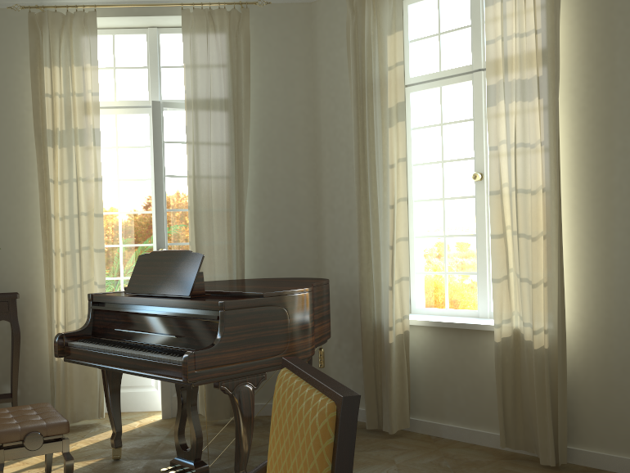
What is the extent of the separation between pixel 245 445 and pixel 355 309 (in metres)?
2.08

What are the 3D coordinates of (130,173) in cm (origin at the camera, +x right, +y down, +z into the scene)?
(-163, -55, 651)

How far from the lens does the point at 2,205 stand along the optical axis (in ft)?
20.3

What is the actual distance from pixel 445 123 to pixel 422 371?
192 cm

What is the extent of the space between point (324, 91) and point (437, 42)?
1019 millimetres

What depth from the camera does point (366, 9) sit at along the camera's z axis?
5538 millimetres

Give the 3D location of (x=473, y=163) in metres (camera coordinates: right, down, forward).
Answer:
(1.19, -0.55, 5.45)

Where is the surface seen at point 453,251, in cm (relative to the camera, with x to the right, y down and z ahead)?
(107, 12, 558)

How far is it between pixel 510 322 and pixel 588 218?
0.84 m

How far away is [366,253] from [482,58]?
5.50 feet

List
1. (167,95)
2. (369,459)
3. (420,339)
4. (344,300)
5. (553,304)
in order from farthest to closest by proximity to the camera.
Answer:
(167,95)
(344,300)
(420,339)
(369,459)
(553,304)

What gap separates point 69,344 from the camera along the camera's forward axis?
4801 mm

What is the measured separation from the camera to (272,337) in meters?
4.16

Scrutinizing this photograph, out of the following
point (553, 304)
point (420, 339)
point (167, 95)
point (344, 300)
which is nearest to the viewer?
point (553, 304)

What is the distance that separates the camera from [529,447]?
4.69 meters

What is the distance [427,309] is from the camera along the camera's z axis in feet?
18.8

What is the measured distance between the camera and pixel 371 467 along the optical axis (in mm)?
4632

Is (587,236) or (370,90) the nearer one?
(587,236)

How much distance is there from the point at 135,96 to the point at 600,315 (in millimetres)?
4313

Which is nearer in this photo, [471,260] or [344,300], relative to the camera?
[471,260]

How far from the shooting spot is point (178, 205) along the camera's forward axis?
20.6ft

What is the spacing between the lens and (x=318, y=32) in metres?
6.14

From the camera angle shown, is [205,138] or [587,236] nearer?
[587,236]
